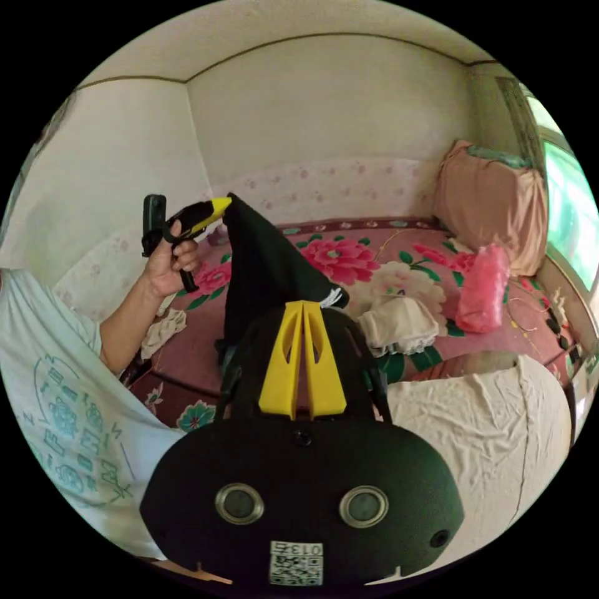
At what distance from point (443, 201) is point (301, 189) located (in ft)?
4.240

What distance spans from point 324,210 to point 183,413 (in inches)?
65.56

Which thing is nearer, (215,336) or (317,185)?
(215,336)

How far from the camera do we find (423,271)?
0.787m

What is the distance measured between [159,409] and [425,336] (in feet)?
3.079

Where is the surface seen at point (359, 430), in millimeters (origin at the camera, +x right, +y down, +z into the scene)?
(19, 40, 46)

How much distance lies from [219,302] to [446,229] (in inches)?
71.90

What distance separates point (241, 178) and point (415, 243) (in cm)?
151.7

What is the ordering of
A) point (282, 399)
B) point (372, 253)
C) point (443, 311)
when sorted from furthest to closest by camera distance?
point (372, 253) > point (443, 311) > point (282, 399)

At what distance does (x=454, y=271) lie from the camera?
2.429ft

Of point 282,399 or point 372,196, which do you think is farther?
point 372,196

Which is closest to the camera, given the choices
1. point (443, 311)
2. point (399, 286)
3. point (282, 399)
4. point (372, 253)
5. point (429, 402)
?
point (282, 399)

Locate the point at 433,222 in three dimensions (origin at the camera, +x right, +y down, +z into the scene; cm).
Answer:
(124.2, -78.4, 126.0)

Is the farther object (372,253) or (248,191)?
(248,191)

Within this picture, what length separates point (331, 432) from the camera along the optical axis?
46mm

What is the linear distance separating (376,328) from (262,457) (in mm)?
504

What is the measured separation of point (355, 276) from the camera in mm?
840

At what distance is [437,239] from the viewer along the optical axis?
102.6 cm

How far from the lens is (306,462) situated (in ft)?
0.125

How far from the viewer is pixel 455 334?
1.596ft

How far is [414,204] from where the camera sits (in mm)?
1284

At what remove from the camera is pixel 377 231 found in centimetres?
122.2

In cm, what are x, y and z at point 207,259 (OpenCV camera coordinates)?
(-80.9, -40.4, 136.4)
